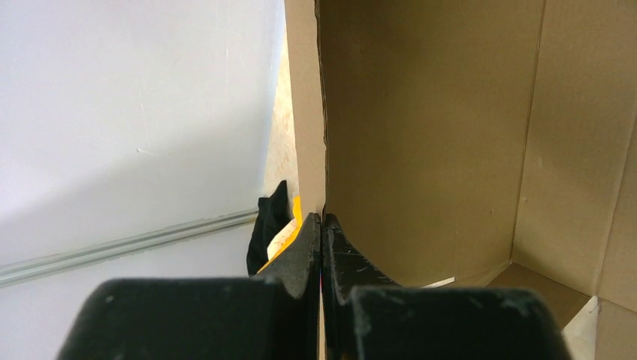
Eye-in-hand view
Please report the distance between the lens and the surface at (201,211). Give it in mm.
807 mm.
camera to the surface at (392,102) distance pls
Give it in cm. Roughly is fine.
19 cm.
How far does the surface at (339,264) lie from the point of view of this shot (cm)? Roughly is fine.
9 cm.
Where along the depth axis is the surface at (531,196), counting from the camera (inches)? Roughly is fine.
9 in.
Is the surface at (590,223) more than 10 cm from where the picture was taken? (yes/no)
Yes.
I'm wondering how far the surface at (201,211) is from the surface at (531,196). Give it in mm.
735 mm.
